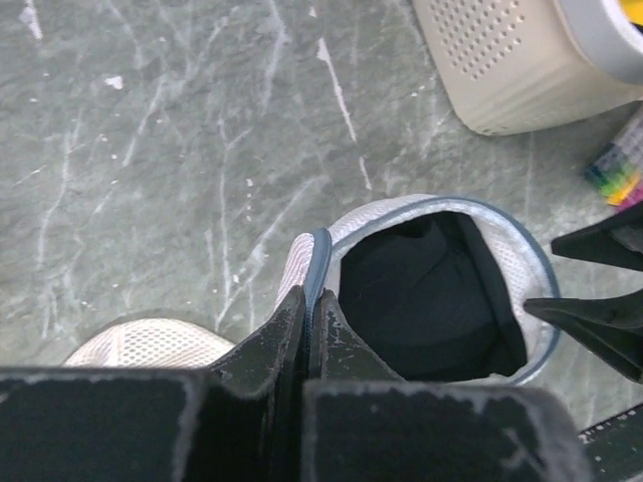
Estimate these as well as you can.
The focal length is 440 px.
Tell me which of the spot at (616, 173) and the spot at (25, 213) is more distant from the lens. the spot at (616, 173)
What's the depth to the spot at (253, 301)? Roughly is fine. 37 cm
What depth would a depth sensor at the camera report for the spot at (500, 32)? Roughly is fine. 30 cm
